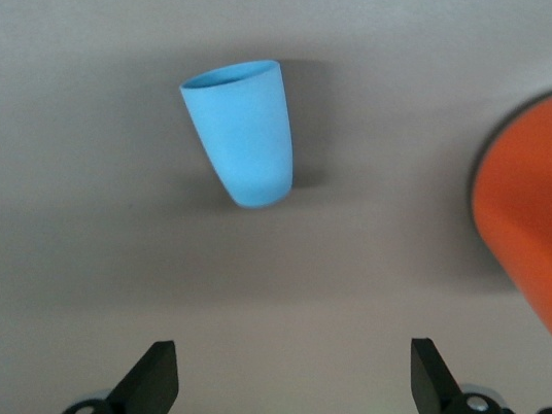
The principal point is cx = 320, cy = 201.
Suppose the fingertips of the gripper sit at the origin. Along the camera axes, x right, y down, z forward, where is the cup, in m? -0.049, -0.113, 0.139
